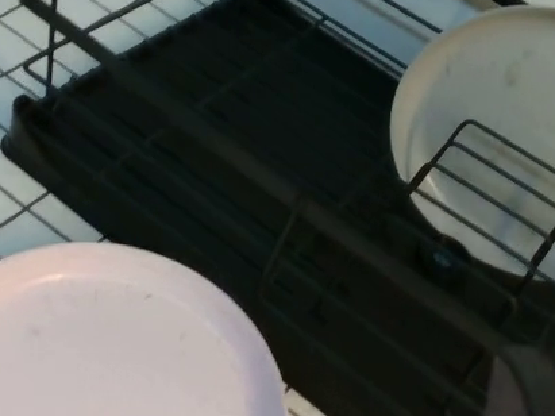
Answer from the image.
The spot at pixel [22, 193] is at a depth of fifty-four centimetres.
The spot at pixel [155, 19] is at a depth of seventy-one centimetres.
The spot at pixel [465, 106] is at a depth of fifty-nine centimetres.
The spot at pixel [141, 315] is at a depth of forty-seven centimetres.
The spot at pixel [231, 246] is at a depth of fifty-four centimetres.
